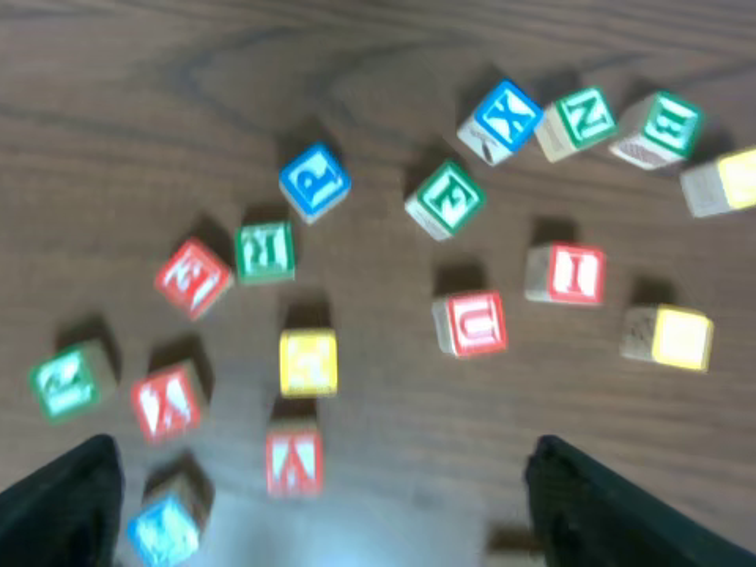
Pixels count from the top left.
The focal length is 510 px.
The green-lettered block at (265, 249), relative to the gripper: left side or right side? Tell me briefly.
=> Hmm, left.
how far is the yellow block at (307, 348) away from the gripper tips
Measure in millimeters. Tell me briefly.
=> Something like 180 mm.
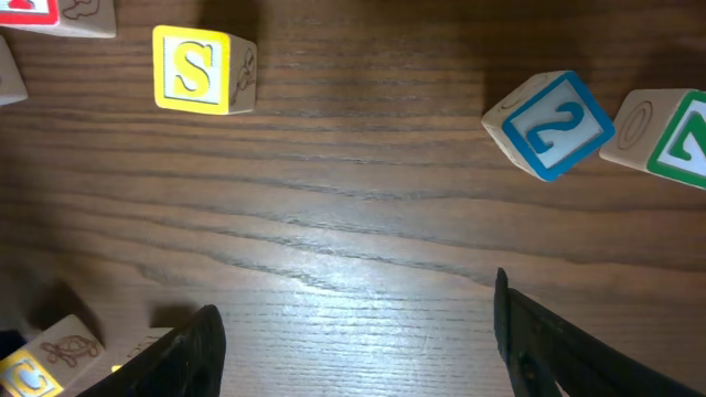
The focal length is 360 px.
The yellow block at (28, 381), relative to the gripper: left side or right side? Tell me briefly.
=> Hmm, left.
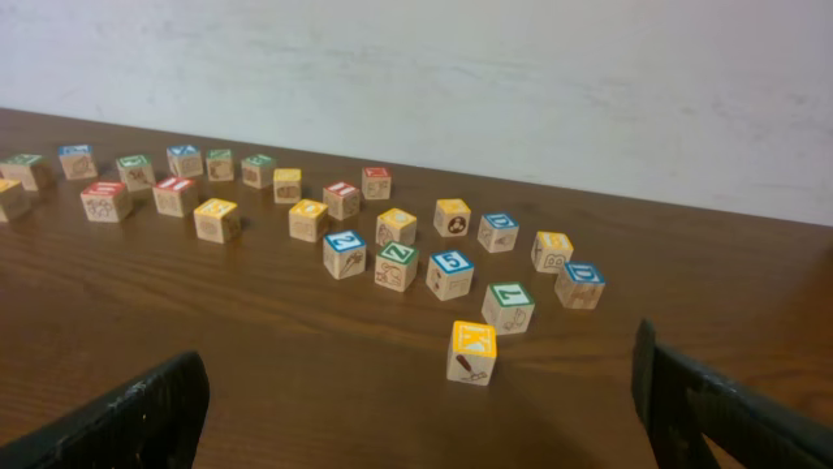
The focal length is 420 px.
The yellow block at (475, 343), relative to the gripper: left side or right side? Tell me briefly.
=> Hmm, right.
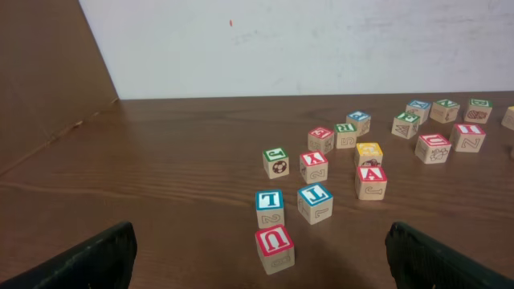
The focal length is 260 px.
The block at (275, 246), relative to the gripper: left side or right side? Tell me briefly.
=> Hmm, right.
